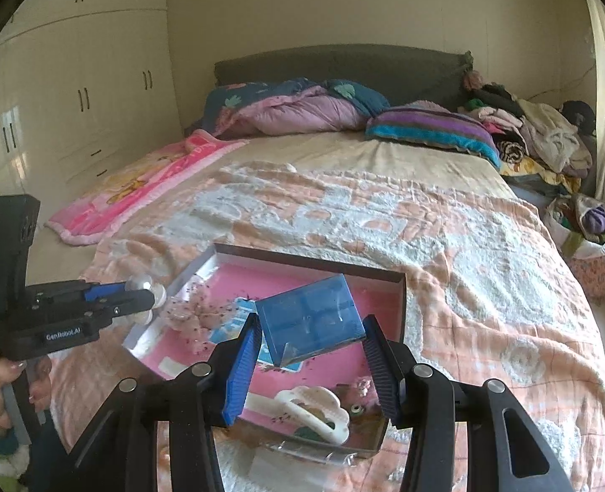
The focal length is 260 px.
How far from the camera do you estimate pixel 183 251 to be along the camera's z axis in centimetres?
44.2

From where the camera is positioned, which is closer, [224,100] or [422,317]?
[422,317]

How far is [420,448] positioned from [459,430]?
0.22 metres

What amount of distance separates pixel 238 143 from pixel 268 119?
19.8 centimetres

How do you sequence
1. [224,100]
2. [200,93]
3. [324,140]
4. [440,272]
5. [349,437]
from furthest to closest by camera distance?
[200,93], [224,100], [324,140], [440,272], [349,437]

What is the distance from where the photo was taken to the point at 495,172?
2.427 ft

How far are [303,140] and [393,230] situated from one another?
2.706ft

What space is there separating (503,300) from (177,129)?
314.0 cm

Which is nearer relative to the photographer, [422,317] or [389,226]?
[422,317]

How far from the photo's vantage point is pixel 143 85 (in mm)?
1873

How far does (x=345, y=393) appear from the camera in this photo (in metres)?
0.20

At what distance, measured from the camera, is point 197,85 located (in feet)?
7.07

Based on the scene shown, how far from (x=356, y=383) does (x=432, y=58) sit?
2.09 m

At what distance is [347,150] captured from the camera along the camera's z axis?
3.047 feet

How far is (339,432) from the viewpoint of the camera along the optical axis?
0.563 ft

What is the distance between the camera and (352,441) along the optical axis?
181 millimetres

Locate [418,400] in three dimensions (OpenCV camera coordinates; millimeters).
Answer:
(34, 45, 60)

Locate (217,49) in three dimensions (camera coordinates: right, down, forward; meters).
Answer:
(-0.846, -1.927, 1.883)

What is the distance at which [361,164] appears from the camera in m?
0.79

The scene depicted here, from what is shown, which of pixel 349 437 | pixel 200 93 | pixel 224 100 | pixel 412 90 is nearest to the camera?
pixel 349 437

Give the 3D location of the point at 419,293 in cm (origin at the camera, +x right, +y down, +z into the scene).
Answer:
(16.0, 6.5, 32.3)

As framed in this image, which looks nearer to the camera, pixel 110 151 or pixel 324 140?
pixel 324 140

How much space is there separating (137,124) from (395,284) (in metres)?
2.75
